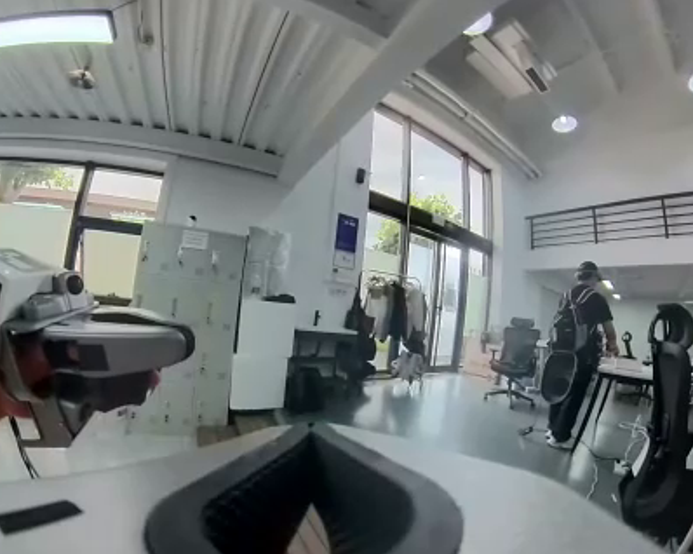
[request] For this image, is the point at 552,213 less than 8 feet away from the camera? (Y/N)
[reply] N
[request] If I'm looking through this camera, how far away is the point at 467,265?
[reply] 16.9 feet
[request] What's the camera's distance to the point at 143,171?
[reply] 7.9 feet
[request] Would you say the point at 465,107 or the point at 526,249 is farther from the camera?
[reply] the point at 526,249
[request] How far is the point at 465,107 to the point at 526,249?
[reply] 12.3 feet
[request] Given the point at 336,321 and the point at 455,171, return the one farther from the camera.
[reply] the point at 455,171
